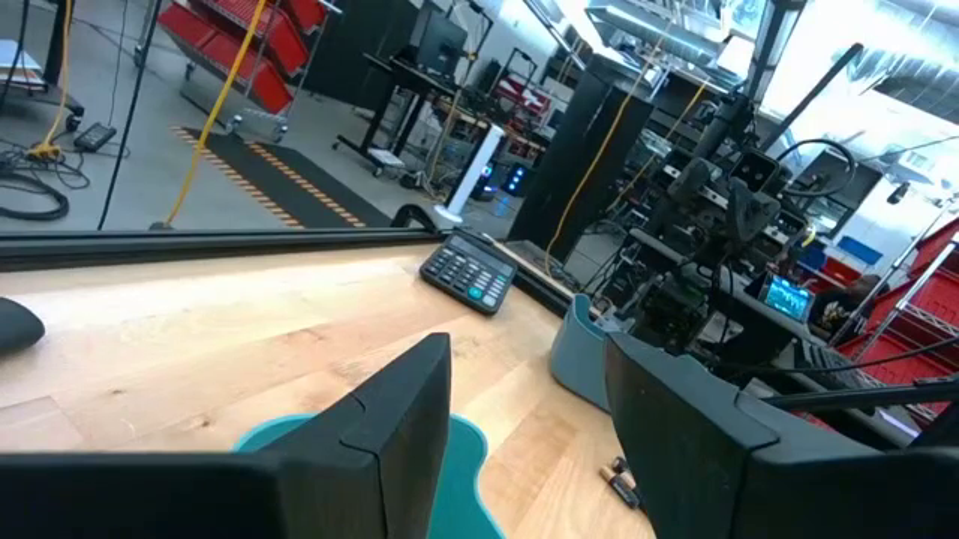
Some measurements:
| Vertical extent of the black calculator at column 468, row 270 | 3.0 cm |
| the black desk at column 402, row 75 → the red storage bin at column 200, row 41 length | 167.8 cm |
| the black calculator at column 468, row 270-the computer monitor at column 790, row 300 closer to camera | The black calculator |
